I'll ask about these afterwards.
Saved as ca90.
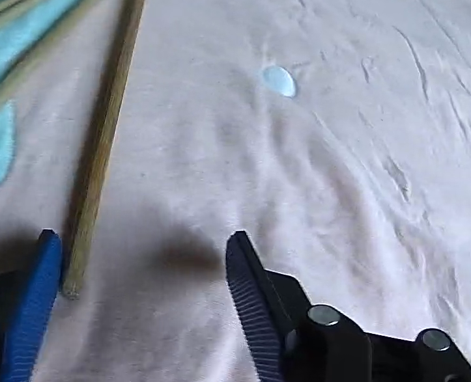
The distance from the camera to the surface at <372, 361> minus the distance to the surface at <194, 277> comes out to -2.1 inches.
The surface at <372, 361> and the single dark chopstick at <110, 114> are 5.1 inches apart.
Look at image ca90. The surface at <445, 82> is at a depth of 10.6 inches.
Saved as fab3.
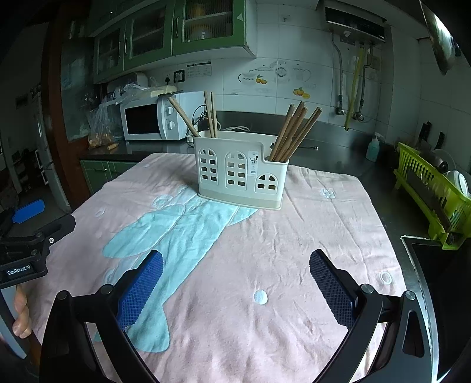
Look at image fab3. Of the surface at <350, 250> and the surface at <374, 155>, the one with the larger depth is the surface at <374, 155>.
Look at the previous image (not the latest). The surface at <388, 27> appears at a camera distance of 11.2 inches.
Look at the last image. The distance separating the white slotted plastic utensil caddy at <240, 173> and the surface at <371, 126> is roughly 40.6 inches.
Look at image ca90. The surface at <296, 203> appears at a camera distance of 6.4 inches.
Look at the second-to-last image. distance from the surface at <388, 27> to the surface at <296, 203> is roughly 8.0 inches
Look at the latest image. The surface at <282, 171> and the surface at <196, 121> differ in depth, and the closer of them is the surface at <282, 171>.
